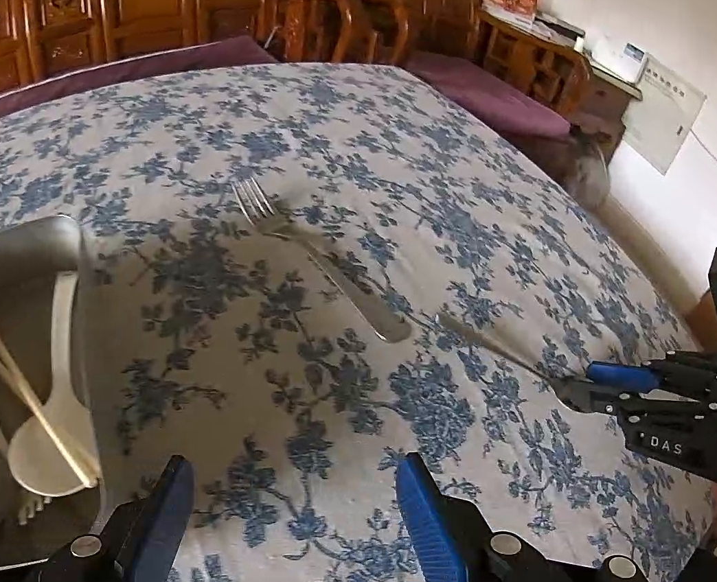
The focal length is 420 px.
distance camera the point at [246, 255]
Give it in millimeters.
roughly 293mm
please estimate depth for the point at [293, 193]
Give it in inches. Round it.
roughly 14in
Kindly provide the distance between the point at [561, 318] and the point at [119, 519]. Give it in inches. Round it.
roughly 13in
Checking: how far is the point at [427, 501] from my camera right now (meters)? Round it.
roughly 0.09m
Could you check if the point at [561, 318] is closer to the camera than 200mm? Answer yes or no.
no
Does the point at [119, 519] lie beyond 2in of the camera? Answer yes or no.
yes
